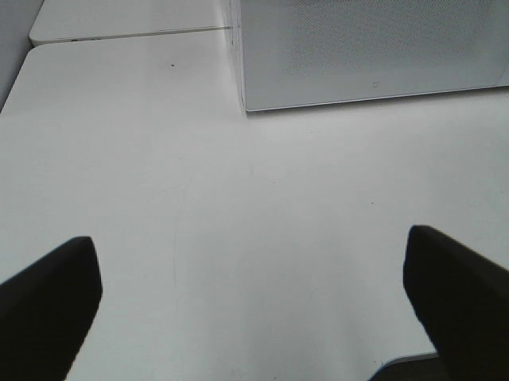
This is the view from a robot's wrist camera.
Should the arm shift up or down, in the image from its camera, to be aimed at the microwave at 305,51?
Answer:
Up.
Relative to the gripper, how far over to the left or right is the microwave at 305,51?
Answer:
0.068 metres right.
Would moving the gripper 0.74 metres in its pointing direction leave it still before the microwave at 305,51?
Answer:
Nope.
